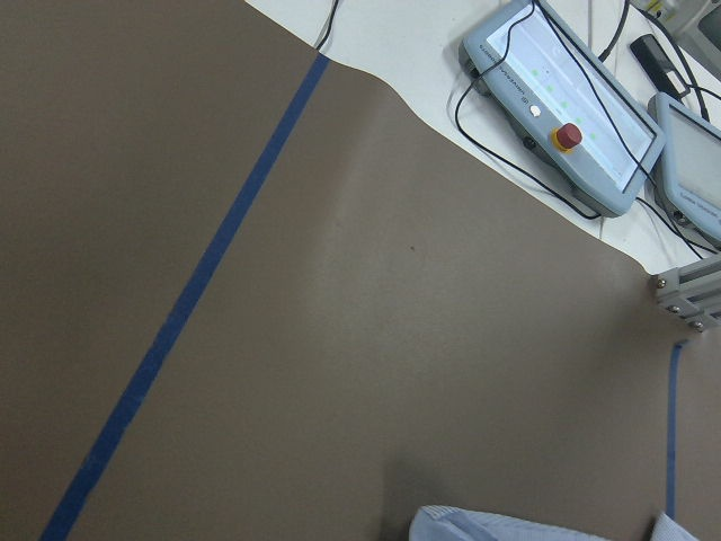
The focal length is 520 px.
When you look at this photo, can you tell me which of the two, the point at (142,141) or the point at (325,150), is positioned farther away from the camera that took it?
The point at (325,150)
Is the point at (437,319) more than 15 cm from where the picture was taken? (Y/N)
Y
Quick one: depth of the point at (177,92), in cm?
33.6 cm
Estimate the distance between the camera and the point at (260,431). Give it in cm.
28.7 cm
What depth would a depth sensor at the camera report for the point at (597,367), in cm?
42.7 cm
What distance is the point at (18,444) from the camera at, in cm?
23.5 cm
